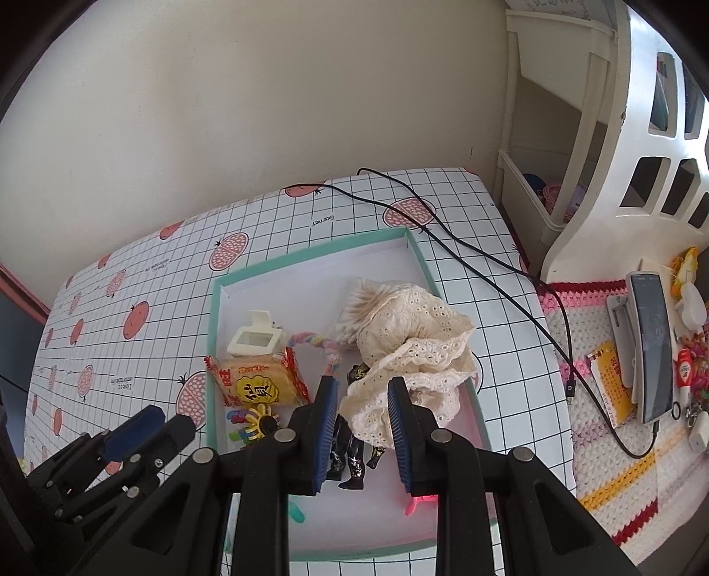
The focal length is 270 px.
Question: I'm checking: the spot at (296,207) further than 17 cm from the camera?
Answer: yep

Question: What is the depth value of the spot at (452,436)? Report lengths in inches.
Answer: Roughly 2.9 in from the viewpoint.

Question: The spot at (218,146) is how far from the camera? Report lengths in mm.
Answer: It's roughly 383 mm from the lens.

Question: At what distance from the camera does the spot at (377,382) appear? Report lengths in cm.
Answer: It's about 15.4 cm away.

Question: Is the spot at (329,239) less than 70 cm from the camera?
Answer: yep

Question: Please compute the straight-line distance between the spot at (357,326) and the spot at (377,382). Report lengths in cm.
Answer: Around 8.1 cm.

